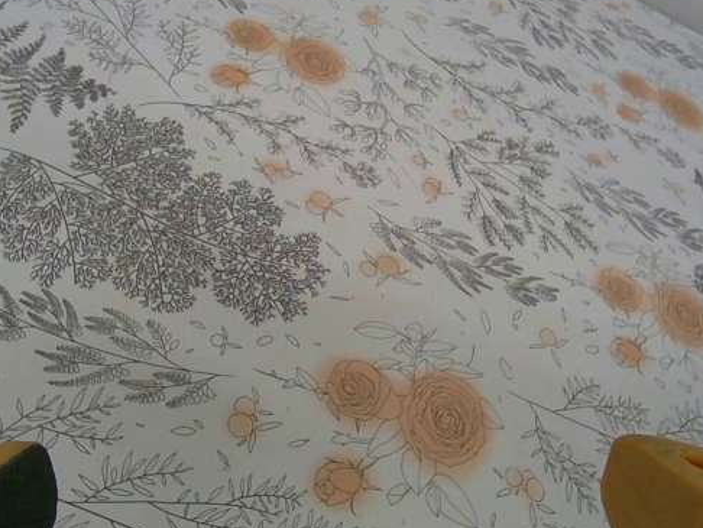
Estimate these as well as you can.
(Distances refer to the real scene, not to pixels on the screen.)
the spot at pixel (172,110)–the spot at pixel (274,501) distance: 19.7 centimeters.
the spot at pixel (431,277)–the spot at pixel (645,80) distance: 29.0 centimeters.
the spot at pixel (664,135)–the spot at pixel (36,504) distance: 45.4 centimeters.
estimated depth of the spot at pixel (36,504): 8.7 centimeters.
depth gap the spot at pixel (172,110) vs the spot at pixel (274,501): 7.6 centimeters.
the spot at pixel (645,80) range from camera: 45.3 centimeters.
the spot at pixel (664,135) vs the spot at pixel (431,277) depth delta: 13.1 centimeters.
